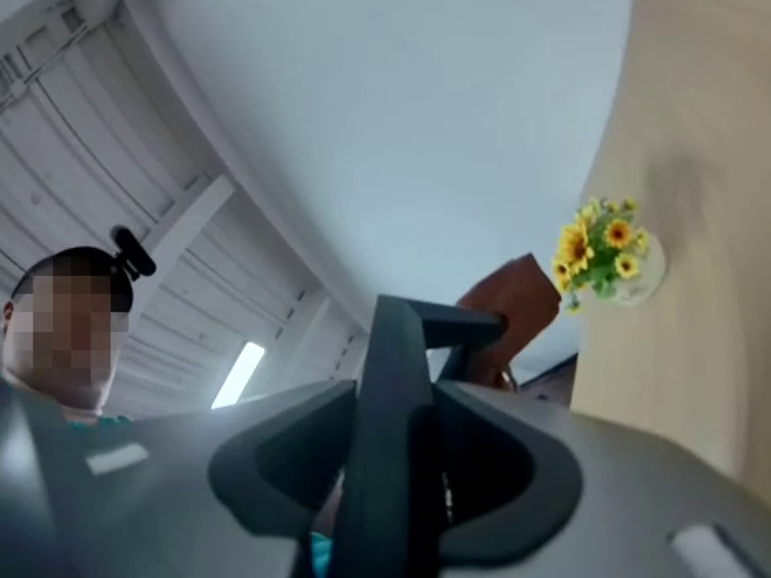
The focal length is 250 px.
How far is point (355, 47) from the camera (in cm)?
63.6
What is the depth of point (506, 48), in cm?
50.2
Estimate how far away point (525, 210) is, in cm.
94.2
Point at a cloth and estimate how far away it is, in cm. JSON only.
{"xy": [510, 306], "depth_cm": 18.5}
